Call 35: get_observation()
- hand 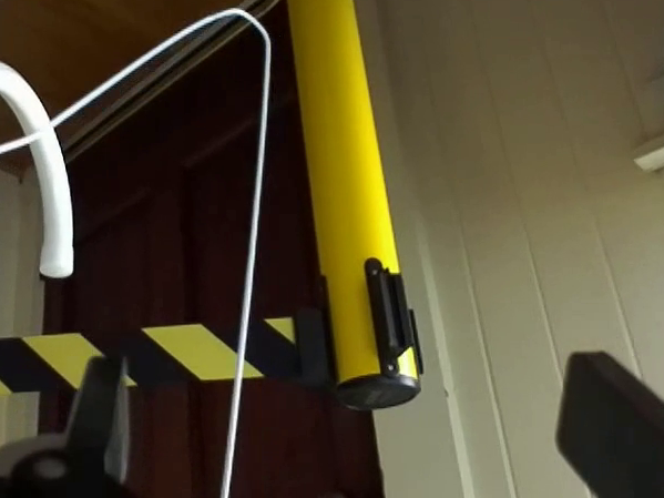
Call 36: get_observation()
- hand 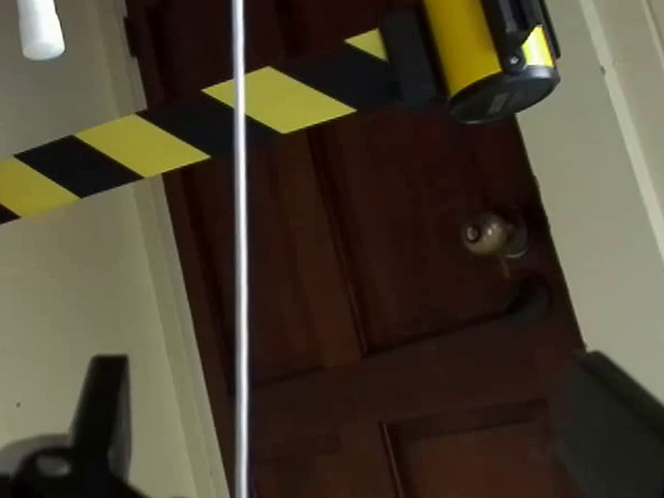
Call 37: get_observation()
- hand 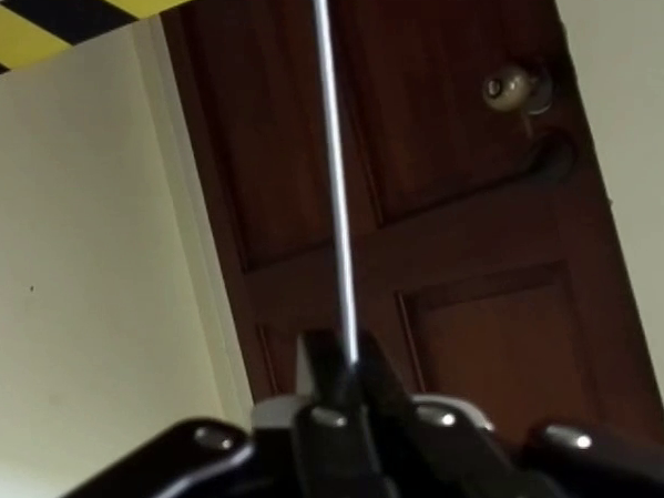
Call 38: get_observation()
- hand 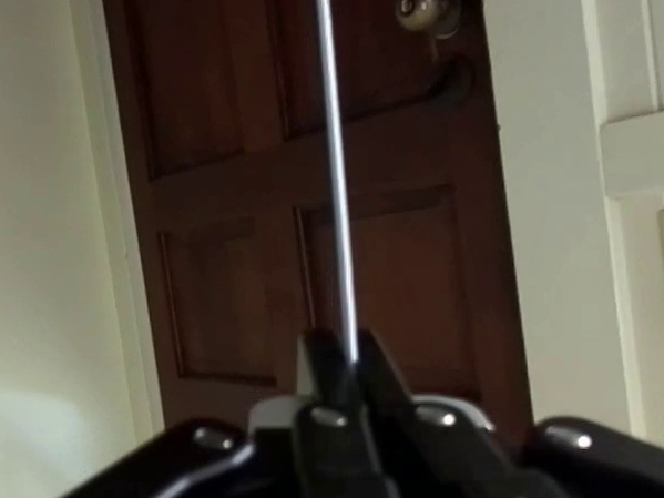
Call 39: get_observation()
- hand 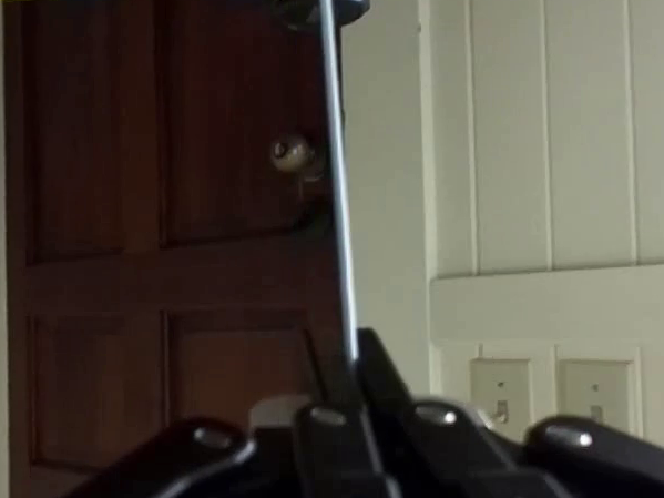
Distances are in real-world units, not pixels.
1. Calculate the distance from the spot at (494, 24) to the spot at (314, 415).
93 cm
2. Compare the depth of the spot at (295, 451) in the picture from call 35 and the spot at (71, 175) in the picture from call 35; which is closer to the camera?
the spot at (295, 451) in the picture from call 35
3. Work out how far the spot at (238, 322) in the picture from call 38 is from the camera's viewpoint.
145 cm
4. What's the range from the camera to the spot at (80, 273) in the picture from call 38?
161 cm
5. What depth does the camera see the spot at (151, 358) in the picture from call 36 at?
166 cm
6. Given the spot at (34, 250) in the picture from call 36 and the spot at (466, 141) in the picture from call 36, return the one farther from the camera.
the spot at (34, 250) in the picture from call 36
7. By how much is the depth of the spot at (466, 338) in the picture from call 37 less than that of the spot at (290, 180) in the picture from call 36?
22 cm
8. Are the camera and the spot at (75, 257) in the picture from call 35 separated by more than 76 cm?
yes
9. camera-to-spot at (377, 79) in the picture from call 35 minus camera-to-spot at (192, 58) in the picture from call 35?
-45 cm
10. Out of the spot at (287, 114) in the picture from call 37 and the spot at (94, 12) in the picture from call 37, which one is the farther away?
the spot at (287, 114) in the picture from call 37
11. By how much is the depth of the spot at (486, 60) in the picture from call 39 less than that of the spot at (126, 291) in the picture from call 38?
65 cm
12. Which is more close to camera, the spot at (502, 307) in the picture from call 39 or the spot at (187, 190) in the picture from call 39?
the spot at (502, 307) in the picture from call 39
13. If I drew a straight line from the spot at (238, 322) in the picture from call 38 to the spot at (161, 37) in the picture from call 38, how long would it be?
55 cm
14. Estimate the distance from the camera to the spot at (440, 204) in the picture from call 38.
111 cm
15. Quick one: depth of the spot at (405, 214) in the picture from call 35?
125 cm
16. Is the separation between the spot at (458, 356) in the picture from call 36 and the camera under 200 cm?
yes
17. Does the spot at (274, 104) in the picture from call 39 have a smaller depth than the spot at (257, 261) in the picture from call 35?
yes
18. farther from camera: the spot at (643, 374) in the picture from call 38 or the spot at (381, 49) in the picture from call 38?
the spot at (381, 49) in the picture from call 38
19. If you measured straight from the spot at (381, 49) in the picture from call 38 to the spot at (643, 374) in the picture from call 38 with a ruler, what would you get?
53 cm
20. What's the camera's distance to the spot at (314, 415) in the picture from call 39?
13 cm
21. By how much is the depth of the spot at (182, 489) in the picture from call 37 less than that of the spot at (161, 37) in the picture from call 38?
139 cm
